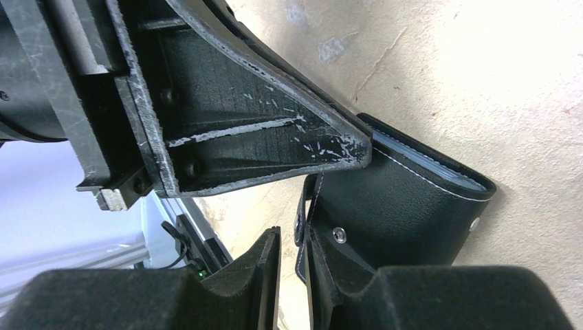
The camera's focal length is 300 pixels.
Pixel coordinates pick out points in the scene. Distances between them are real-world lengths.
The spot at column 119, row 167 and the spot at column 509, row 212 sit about 148 mm from each other.
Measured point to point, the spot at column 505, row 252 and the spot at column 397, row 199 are 47 mm apart.
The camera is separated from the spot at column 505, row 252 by 120 mm.
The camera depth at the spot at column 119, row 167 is 106 mm.
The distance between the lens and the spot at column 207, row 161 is 126 mm.
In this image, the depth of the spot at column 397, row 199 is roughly 127 mm.
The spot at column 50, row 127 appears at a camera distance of 116 mm.
